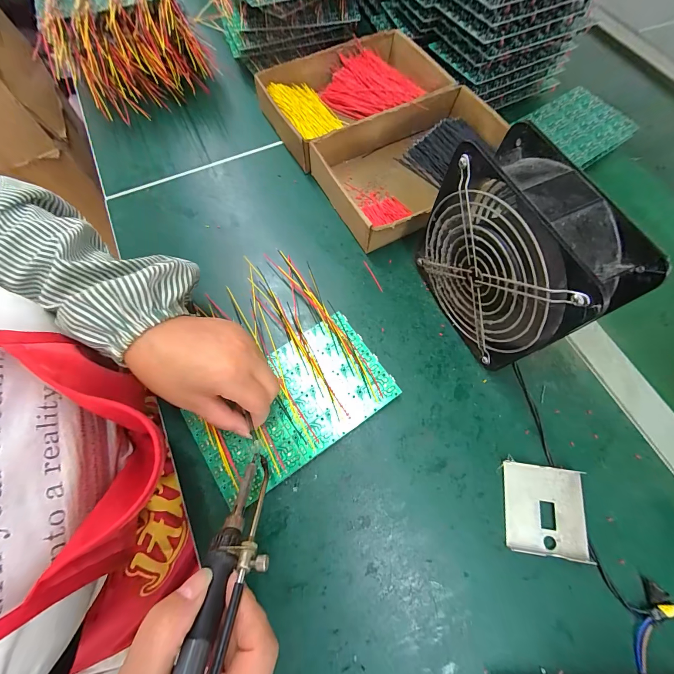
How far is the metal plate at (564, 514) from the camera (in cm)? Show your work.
Edges: (548, 466), (548, 556)
Physical size ≈ 7.7 cm
Apparent size = 556 - 466 = 90 px
Focal length ≈ 310 px
Depth = focal length * physical size / apparent size = 310 * 7.7 / 90 = 26.5 cm
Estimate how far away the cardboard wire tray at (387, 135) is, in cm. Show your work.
Edges: (294, 59), (421, 228)
Physical size ≈ 27.6 cm
Apparent size = sqrt((421 - 294)^2 + (228 - 59)^2) = 211 px
Depth = focal length * physical size / apparent size = 310 * 27.6 / 211 = 40.5 cm
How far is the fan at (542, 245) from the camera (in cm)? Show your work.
Edges: (435, 301), (615, 204)
Physical size ≈ 17.6 cm
Apparent size = sqrt((615 - 435)^2 + (301 - 204)^2) = 204 px
Depth = focal length * physical size / apparent size = 310 * 17.6 / 204 = 26.7 cm
